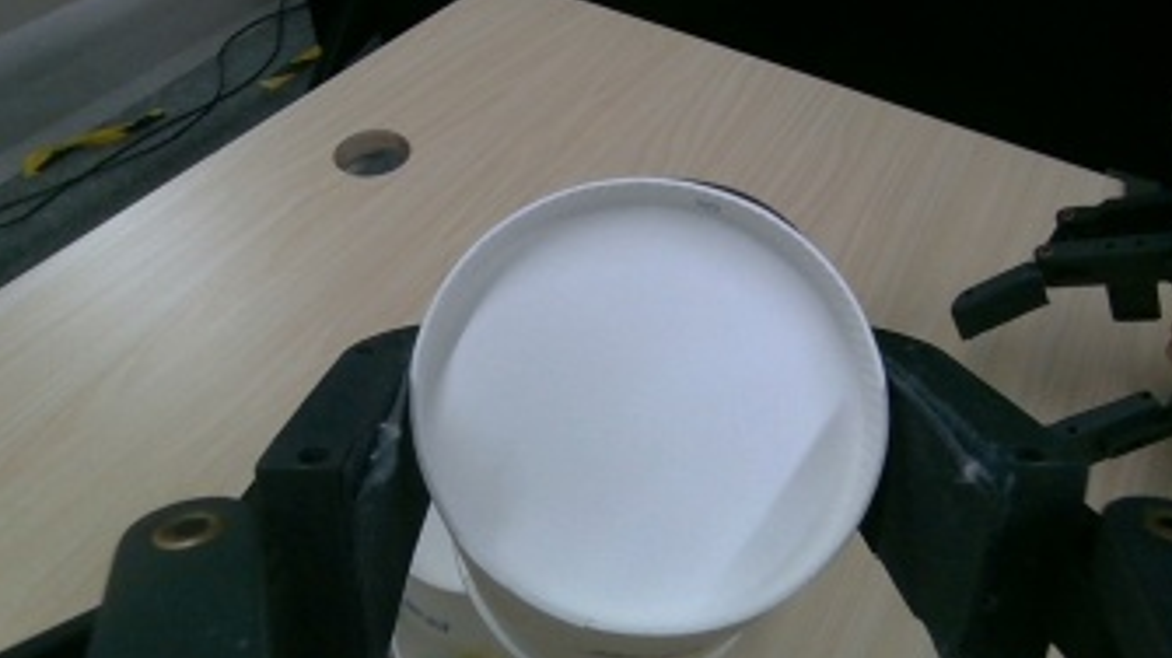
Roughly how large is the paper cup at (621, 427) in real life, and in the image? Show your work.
Actual size ≈ 5.3 cm
Edges: (462, 559), (824, 262)
Size in pixels = √((824 - 462)² + (559 - 262)²) = 468 px
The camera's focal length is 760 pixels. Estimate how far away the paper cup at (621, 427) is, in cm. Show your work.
Depth = focal length · actual size / size in pixels = 760 · 5.3 / 468 = 8.6 cm
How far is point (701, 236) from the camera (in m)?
0.092
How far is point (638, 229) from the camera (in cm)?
9.2
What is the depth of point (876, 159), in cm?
49.9
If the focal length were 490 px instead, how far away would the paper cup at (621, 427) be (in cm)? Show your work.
Depth = focal length · actual size / size in pixels = 490 · 5.3 / 468 = 5.5 cm
